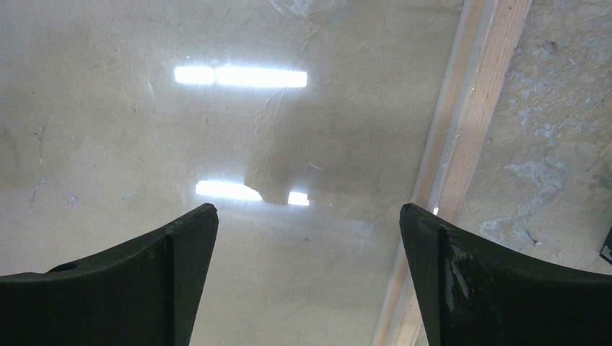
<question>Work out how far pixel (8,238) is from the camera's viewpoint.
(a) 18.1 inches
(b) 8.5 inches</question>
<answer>b</answer>
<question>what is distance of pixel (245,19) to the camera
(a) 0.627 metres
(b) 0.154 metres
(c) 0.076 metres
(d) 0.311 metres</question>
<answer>b</answer>
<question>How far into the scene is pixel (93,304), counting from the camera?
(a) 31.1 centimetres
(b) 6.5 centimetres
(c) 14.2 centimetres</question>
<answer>b</answer>
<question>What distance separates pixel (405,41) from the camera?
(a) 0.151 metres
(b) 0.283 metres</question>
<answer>a</answer>
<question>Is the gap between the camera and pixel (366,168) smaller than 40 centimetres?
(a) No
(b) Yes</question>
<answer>b</answer>
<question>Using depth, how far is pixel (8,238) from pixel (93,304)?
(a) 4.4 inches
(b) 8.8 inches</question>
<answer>b</answer>
